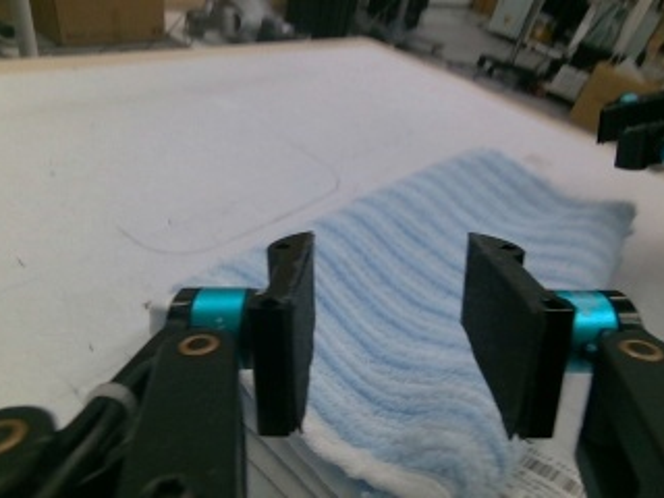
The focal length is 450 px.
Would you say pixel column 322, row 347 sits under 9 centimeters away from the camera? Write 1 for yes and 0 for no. 0
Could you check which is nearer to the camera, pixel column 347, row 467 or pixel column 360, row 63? pixel column 347, row 467
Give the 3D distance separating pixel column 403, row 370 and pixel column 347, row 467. about 5.5 centimeters
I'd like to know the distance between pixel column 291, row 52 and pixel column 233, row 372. about 50.4 centimeters
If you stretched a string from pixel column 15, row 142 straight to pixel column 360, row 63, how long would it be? about 38.2 centimeters
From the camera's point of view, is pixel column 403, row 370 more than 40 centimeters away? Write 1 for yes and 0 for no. 0
